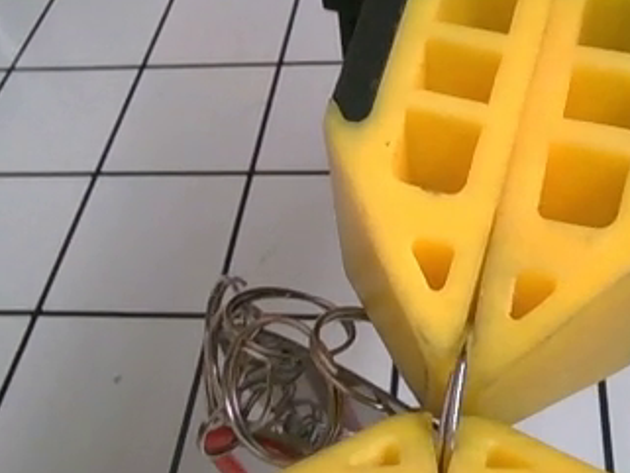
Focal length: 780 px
Input: How far is the spot at pixel [93, 311] away from the spot at pixel [525, 220] (mm)? Reply in plain English.
Output: About 385mm.
Input: How far is the spot at pixel [205, 267] away from the spot at pixel [295, 132] (mm)? Reply in plain English.
Output: About 109mm.
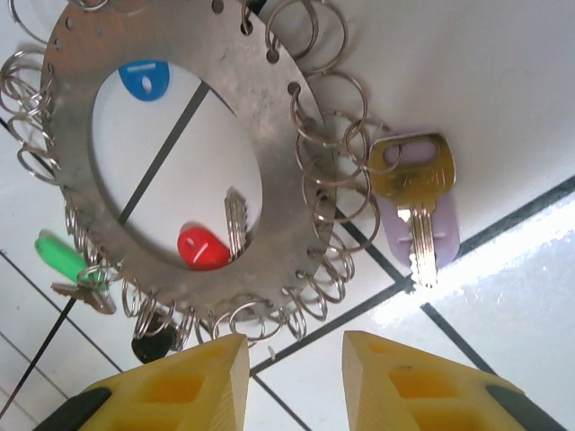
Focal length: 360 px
Input: How far is the blue tag near [145, 79] away from the spot at pixel [424, 114] (mm)? Reply in plain English.
Output: About 100mm.
Input: How far is the spot at pixel [260, 345] away from the lilac tag near [446, 234] (mm)? Reply in plain English.
Output: About 102mm.
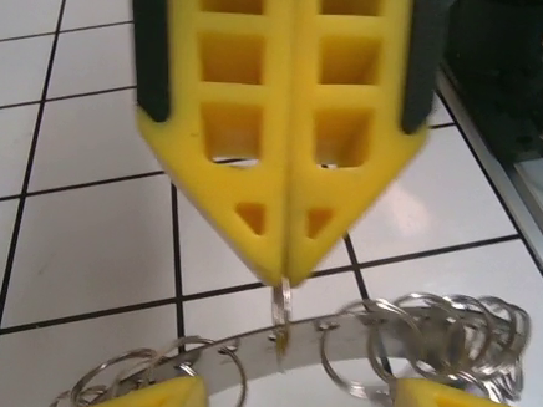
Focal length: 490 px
Input: How far is the spot at pixel [354, 283] away from the spot at pixel [373, 82] (mm)? Reply in plain English.
Output: About 196mm.
Input: How far is the spot at pixel [335, 36] away from the spot at pixel [232, 322] (mm)? Reply in plain English.
Output: About 203mm.
